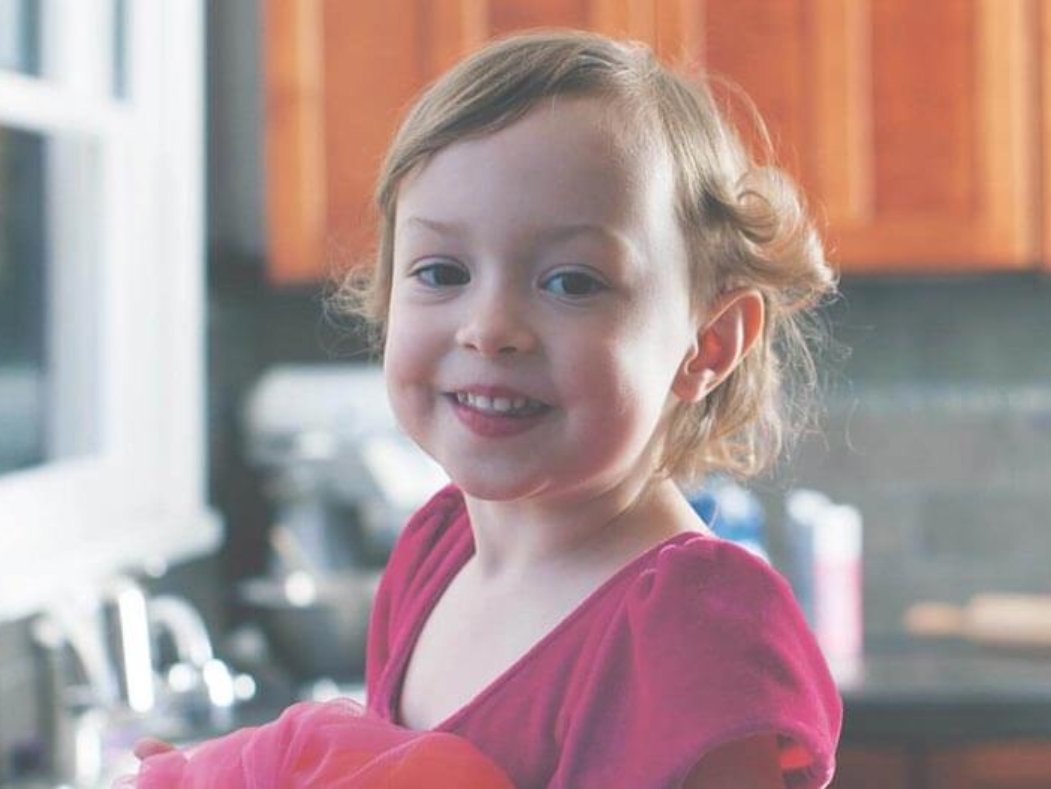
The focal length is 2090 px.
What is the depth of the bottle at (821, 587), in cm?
306.4
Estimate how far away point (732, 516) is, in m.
2.965
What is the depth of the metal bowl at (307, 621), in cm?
281.4
